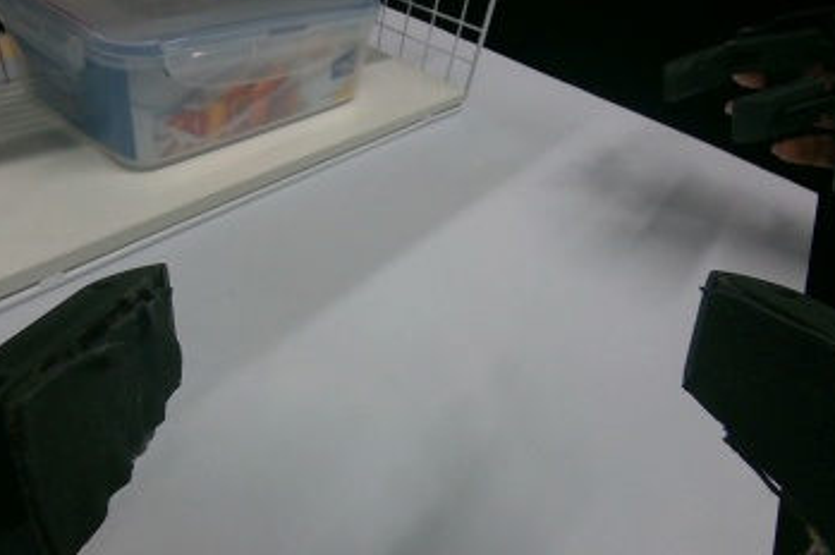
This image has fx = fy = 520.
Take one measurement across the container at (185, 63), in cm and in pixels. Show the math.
Real size ≈ 19.1 cm
Edges: (29, 75), (357, 75)
Apparent size = 357 − 29 = 328 px
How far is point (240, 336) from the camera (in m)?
0.217
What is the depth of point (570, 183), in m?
0.378
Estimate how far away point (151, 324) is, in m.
0.078
